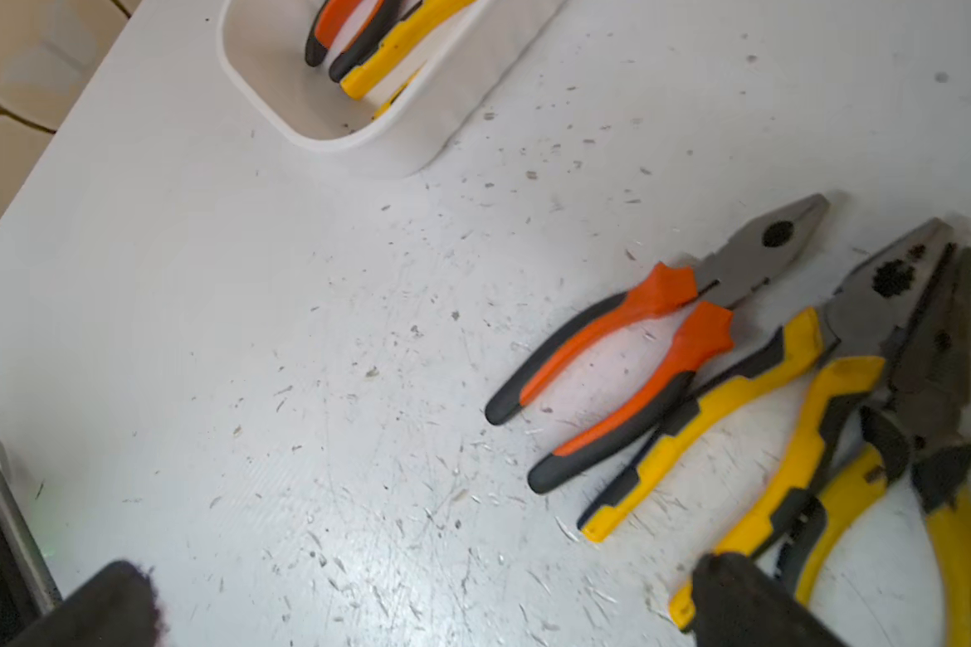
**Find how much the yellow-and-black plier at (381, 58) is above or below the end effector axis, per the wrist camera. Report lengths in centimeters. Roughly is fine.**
5 centimeters up

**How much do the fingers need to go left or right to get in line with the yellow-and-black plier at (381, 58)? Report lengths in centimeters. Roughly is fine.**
2 centimeters to the left

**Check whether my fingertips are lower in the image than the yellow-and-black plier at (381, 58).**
Yes

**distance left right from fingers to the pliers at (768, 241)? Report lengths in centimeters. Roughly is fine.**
15 centimeters to the right

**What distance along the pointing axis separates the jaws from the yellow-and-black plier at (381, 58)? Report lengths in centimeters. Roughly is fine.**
Approx. 29 centimeters

